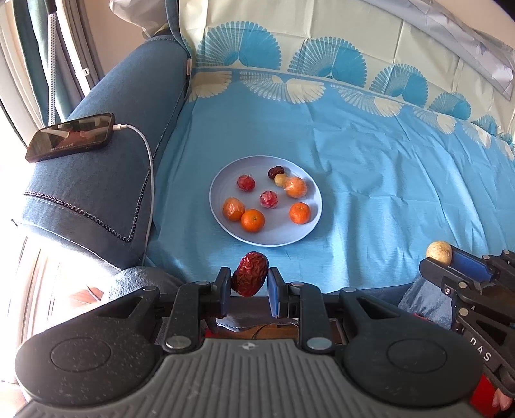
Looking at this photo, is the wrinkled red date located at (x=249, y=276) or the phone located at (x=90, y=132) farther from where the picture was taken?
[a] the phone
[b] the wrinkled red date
[a] the phone
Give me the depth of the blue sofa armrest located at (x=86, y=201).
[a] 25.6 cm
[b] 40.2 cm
[a] 25.6 cm
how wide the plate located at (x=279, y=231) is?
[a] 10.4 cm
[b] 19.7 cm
[b] 19.7 cm
